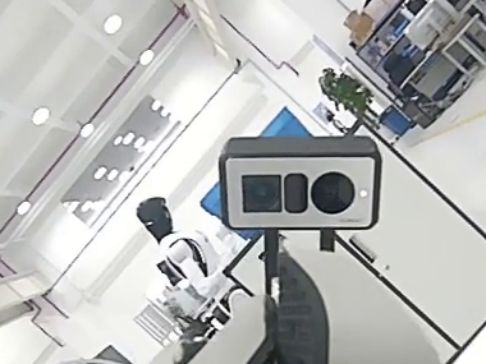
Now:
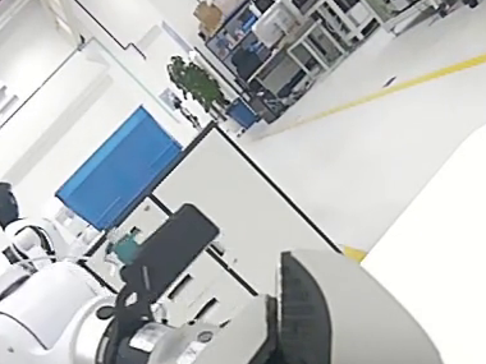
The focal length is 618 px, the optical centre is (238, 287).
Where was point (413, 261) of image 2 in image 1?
out of view
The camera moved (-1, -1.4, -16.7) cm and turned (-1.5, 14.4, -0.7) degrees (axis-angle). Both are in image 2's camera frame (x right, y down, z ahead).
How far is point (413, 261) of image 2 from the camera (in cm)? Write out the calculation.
Match in image 1: out of view, so can't triangulate
Depth ≈ 65.2 cm
